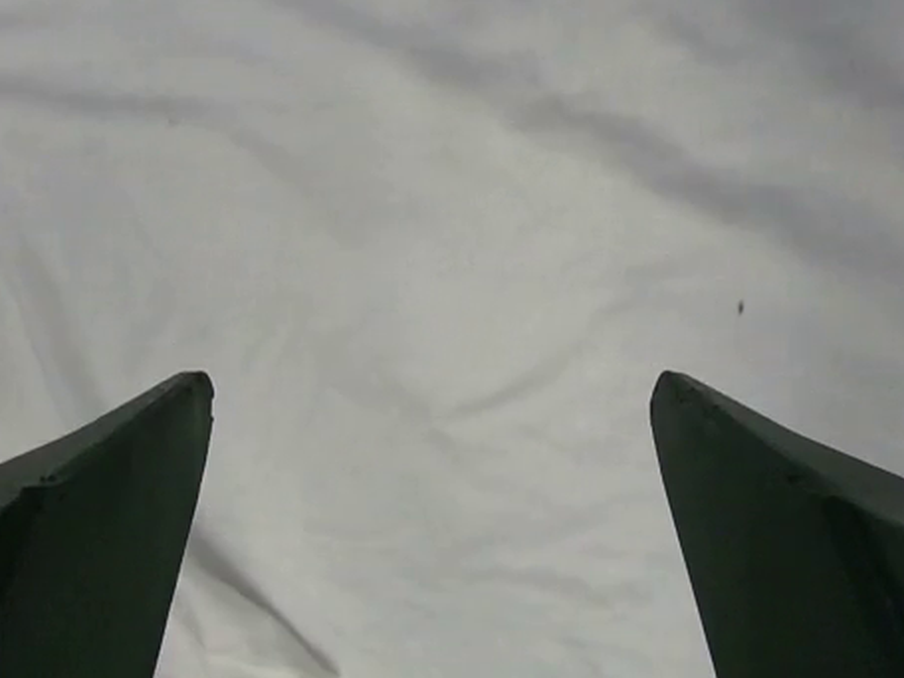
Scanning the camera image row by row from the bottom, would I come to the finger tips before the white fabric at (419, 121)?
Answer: yes
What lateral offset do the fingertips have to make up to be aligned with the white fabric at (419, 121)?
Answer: 5 mm left
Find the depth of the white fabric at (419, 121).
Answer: about 308 mm
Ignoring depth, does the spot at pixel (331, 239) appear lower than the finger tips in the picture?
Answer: no
